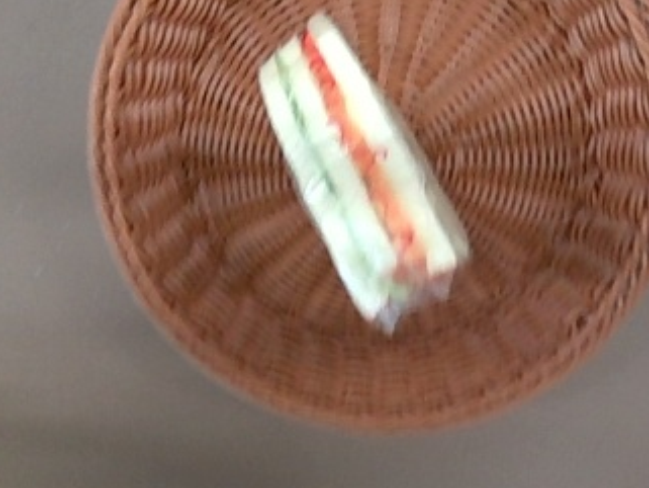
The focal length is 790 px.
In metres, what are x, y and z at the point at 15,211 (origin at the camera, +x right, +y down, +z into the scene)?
(-0.180, -0.018, 0.471)

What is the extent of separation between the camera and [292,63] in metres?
0.39

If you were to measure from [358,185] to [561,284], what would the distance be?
0.475 feet

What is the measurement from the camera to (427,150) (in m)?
0.42

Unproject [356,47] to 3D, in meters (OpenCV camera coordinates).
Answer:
(0.017, -0.100, 0.413)

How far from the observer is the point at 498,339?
438 millimetres

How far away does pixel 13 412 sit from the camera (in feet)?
1.69

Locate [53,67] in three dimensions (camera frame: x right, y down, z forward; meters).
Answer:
(-0.147, -0.094, 0.444)

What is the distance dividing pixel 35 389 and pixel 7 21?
22.3 cm

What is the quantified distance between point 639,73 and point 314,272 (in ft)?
0.66

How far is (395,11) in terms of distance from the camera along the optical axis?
407mm

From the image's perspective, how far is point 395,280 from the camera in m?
0.33

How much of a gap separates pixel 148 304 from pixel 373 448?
17.7 centimetres

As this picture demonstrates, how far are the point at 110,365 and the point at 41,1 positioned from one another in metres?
0.21

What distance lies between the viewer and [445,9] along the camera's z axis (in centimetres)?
40.5

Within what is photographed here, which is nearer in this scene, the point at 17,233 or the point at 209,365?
the point at 209,365

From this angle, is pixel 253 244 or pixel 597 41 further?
pixel 253 244

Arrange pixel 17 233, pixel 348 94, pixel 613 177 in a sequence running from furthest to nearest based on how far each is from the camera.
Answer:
pixel 17 233 → pixel 613 177 → pixel 348 94

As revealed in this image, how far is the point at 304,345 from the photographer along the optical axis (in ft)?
1.50

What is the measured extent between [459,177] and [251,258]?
0.415 ft

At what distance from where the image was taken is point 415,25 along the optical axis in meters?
0.41

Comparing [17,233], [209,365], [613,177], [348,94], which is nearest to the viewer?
[348,94]

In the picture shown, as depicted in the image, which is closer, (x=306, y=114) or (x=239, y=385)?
(x=306, y=114)
